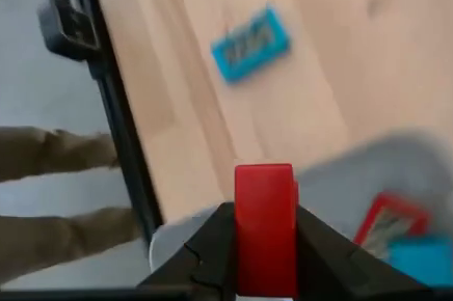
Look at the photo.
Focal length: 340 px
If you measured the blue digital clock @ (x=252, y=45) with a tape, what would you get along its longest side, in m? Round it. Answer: Around 0.06 m
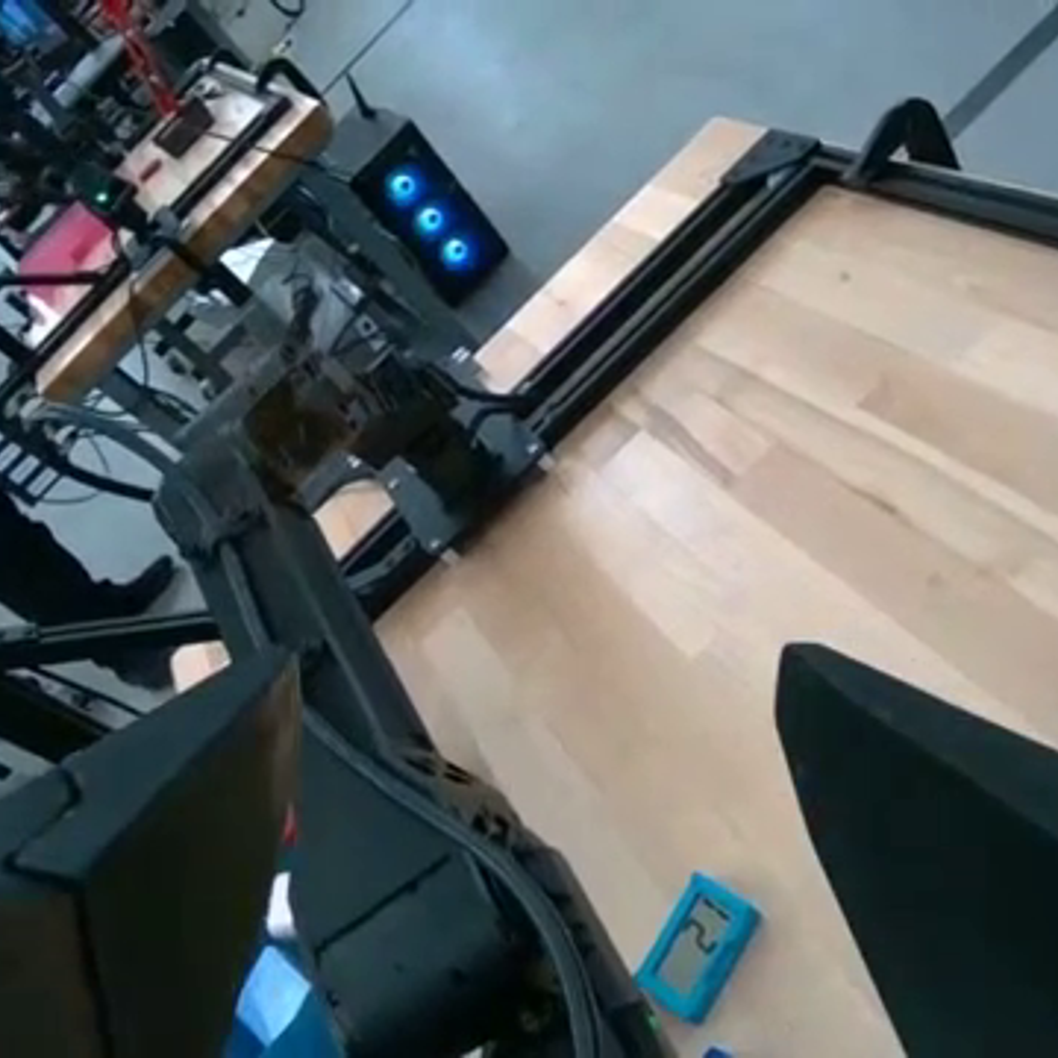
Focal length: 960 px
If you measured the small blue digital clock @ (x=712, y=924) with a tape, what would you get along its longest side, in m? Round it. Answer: Around 0.06 m
